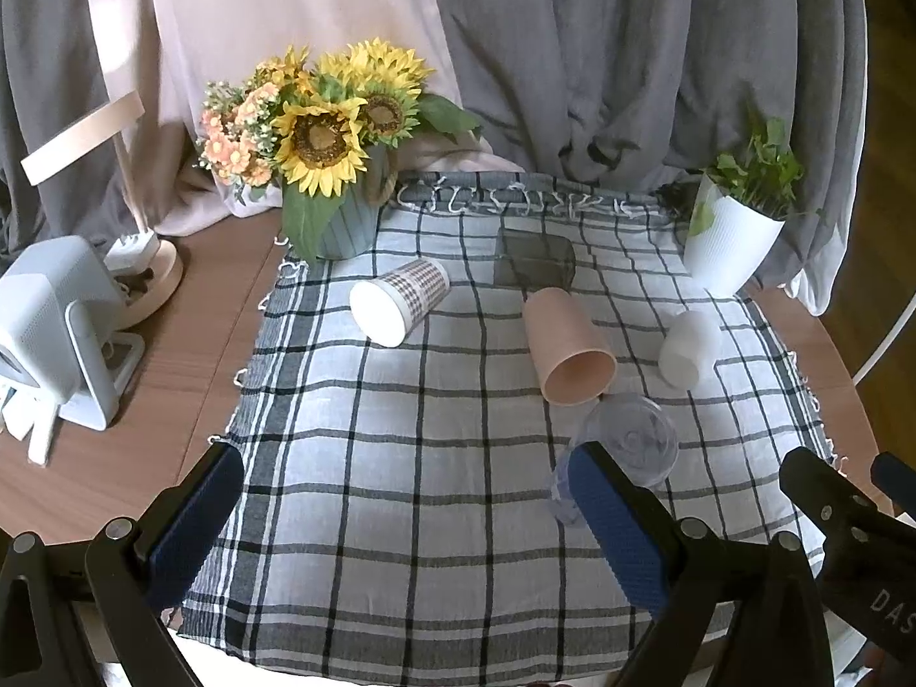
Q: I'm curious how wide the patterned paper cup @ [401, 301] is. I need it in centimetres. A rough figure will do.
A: 6 centimetres
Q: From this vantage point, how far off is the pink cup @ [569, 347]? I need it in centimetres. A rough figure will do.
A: 32 centimetres
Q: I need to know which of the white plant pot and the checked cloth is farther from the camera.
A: the white plant pot
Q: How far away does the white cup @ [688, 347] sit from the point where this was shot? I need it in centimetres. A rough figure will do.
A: 33 centimetres
